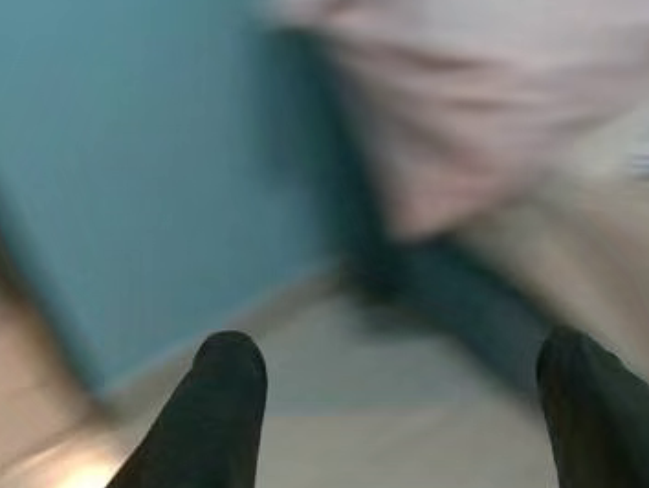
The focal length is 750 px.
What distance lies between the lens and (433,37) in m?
0.691

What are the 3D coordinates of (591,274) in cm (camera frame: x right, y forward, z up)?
(26.9, 74.6, -3.1)

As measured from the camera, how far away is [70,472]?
1.046 m

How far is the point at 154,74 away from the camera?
0.849m

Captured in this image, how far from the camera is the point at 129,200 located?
2.961 ft

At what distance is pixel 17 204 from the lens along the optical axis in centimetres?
83.1

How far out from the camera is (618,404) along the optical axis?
0.082 m

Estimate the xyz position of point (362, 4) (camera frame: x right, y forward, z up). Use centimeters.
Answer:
(3.7, 72.7, 23.3)

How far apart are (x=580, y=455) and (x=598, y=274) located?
0.696 m

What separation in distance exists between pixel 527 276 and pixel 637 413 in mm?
778

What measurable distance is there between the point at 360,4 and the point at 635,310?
1.313 feet

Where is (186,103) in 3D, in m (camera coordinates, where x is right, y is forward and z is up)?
(-0.162, 0.887, 0.165)

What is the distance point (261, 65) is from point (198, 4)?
0.371 ft

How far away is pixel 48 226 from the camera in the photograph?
2.826 feet

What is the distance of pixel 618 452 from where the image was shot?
0.254 ft

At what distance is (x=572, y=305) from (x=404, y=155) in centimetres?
23.8

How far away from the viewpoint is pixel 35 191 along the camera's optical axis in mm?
836
